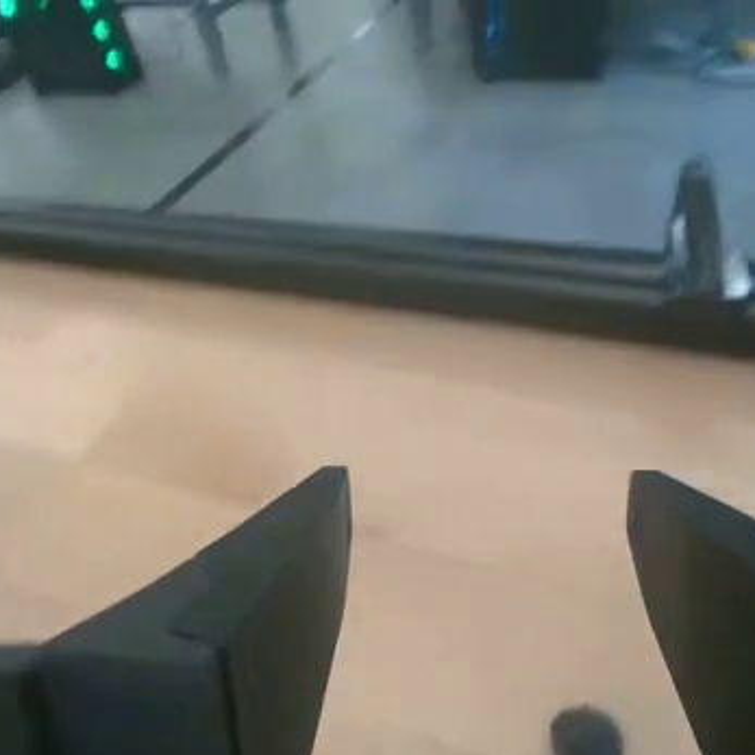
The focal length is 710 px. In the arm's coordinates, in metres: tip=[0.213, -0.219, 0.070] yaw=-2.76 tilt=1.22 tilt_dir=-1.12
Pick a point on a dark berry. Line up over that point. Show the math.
Dark berry: pixel (584, 740)
Spot straight below the gripper: (536, 731)
Gap right in the picture ≈ 0.011 m
Gap up in the picture ≈ -0.003 m
Picture right, in the arm's axes = (cos(yaw), sin(yaw)) = (cos(-2.76), sin(-2.76)) = (-0.928, -0.372)
Picture up, in the arm's axes = (-sin(yaw), cos(yaw)) = (0.372, -0.928)
Move = gap right · picture right + gap up · picture up = 0.011 · (-0.928, -0.372) + (-0.003) · (0.372, -0.928) = (-0.011, -0.001) m
Target = tip + move = (0.213, -0.219) + (-0.011, -0.001) = (0.202, -0.220) m
Length of the move = √((-0.011)² + (-0.001)²) = 0.011 m
Lined up already (within 0.02 m)? 0.011 < 0.02, so yes
